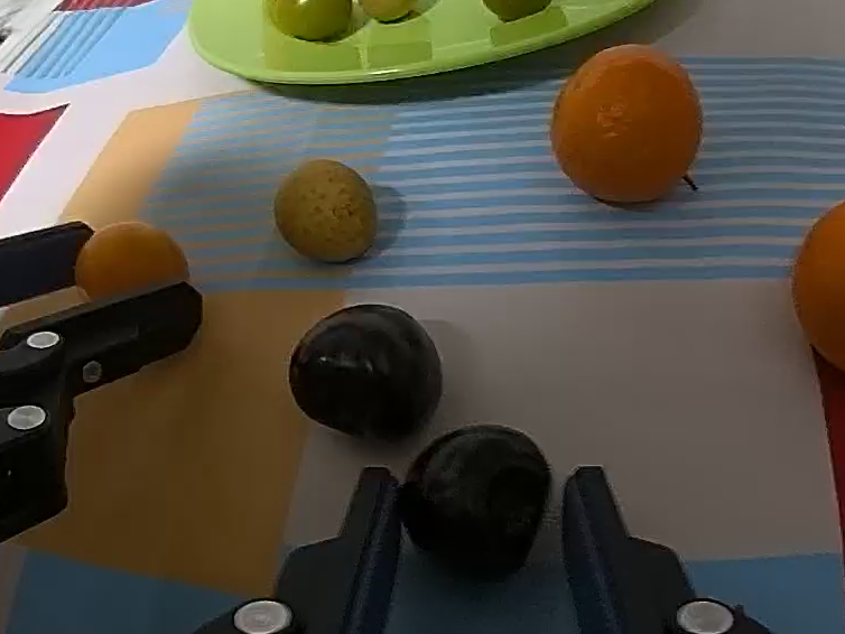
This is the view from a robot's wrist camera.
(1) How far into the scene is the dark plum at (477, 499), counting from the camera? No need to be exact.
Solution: Approx. 4 in
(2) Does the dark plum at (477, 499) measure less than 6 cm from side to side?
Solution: Yes
